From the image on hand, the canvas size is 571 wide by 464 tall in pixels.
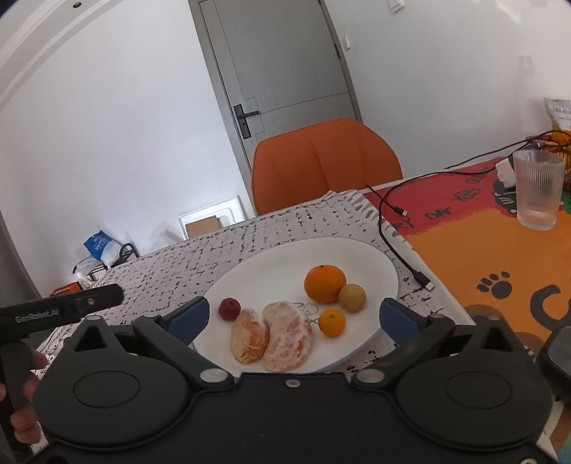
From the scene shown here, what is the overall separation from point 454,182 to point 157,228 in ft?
6.238

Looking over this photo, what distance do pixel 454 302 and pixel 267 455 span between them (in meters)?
0.230

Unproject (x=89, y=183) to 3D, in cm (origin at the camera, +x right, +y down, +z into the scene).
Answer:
(-159.0, -40.8, 160.4)

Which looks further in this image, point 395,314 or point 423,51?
point 423,51

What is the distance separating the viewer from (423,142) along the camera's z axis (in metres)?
1.033

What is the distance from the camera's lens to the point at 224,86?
148.6 cm

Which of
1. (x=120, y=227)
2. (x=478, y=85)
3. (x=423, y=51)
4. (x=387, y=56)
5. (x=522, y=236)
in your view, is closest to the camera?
(x=522, y=236)

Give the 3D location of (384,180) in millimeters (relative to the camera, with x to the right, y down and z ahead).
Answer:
(284, -172, 784)

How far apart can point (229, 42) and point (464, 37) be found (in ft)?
4.723

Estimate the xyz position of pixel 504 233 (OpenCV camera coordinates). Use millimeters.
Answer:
(288, -3, 281)

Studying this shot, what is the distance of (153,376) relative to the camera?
5.1 centimetres

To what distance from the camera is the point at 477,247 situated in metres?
0.280

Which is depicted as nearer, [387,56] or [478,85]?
[478,85]

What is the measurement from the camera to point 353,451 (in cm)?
3.5

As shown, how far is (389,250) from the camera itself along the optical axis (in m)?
0.320

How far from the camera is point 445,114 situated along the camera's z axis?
2.595 feet

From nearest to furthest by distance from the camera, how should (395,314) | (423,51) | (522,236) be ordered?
(395,314) → (522,236) → (423,51)

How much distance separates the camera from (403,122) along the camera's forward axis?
114.2 cm

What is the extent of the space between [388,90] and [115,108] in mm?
1783

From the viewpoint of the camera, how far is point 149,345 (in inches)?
2.73

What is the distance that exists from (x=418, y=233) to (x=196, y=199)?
5.469 feet

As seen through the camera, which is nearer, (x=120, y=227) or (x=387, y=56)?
(x=387, y=56)

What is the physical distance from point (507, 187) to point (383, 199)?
259 mm
